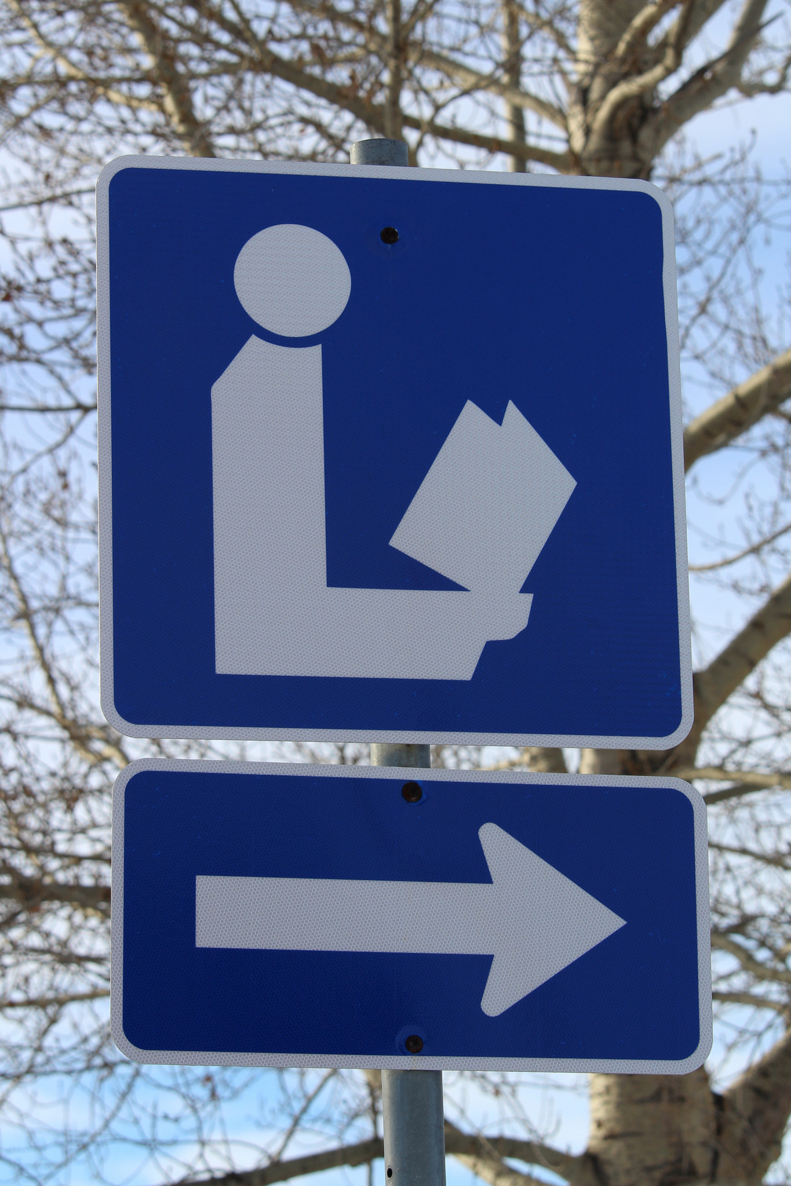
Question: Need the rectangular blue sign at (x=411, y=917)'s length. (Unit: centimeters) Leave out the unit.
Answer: 60

